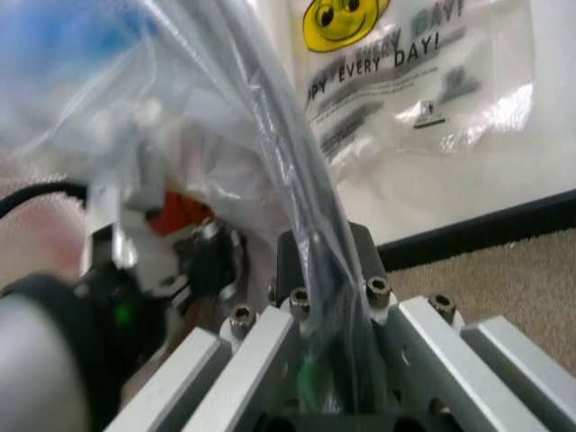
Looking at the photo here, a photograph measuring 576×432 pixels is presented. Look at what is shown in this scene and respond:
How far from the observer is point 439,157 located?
1.403 feet

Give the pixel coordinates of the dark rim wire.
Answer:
(45, 190)

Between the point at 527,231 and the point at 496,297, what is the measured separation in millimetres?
95

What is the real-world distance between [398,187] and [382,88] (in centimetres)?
13.7

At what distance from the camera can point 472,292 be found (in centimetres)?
44.6

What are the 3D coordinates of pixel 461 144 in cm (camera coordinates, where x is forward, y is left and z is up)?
(36.2, -22.0, 6.9)

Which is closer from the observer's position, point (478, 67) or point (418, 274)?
point (478, 67)

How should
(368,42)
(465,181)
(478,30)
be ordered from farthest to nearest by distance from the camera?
(465,181), (368,42), (478,30)

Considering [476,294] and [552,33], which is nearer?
[552,33]

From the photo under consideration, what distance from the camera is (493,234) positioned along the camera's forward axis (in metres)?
0.459

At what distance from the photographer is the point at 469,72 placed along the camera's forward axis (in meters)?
0.327

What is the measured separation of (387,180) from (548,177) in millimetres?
214

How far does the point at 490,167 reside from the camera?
1.373ft

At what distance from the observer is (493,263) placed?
0.455m

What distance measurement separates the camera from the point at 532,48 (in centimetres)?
28.3

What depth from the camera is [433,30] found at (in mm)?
324

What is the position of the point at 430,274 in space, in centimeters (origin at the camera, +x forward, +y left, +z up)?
(50.3, -25.2, -7.3)

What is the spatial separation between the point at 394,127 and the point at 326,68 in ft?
0.367
